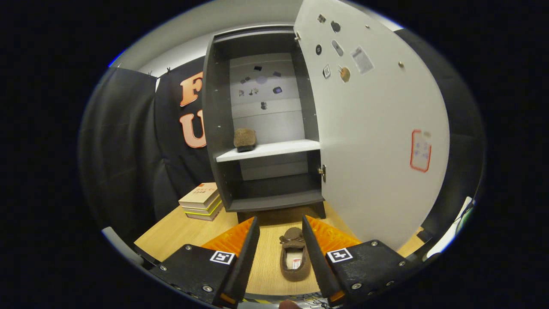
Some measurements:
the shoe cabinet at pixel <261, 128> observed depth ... 65.7 centimeters
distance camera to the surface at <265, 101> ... 62.9 centimeters
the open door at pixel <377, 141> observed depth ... 16.6 centimeters
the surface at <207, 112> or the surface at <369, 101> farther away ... the surface at <207, 112>
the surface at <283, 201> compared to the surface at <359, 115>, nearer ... the surface at <359, 115>
